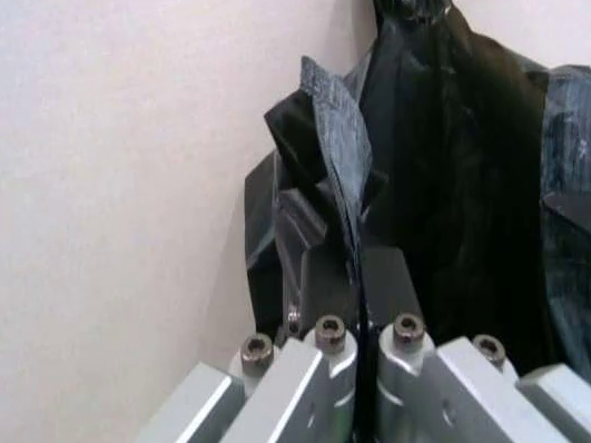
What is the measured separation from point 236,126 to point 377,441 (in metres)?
0.203

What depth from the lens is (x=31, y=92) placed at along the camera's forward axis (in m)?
0.224

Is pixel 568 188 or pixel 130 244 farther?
pixel 130 244

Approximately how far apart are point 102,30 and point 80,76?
0.082 feet

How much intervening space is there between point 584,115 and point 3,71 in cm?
30.2

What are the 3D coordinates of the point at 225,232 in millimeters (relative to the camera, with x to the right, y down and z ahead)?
(-52, 6, 277)

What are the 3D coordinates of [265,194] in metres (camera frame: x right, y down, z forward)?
(-0.019, -0.013, 0.237)

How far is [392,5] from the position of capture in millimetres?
238

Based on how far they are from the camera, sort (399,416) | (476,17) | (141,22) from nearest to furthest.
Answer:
(399,416)
(141,22)
(476,17)

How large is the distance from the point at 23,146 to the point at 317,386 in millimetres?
235

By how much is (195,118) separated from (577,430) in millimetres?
240

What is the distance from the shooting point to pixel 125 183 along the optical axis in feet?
0.817

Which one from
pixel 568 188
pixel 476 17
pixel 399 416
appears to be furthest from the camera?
pixel 476 17

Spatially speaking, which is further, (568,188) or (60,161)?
(60,161)

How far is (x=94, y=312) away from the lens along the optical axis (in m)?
0.261

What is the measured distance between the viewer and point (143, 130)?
246 mm

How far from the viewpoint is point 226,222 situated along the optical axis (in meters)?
0.275

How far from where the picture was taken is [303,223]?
0.139m

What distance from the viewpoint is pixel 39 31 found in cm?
21.8

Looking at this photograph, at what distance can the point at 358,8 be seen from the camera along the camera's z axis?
0.889ft

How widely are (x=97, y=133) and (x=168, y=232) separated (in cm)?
6.5

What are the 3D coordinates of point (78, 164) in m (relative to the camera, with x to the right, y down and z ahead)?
(-0.139, -0.027, 0.239)

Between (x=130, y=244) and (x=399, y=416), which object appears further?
(x=130, y=244)
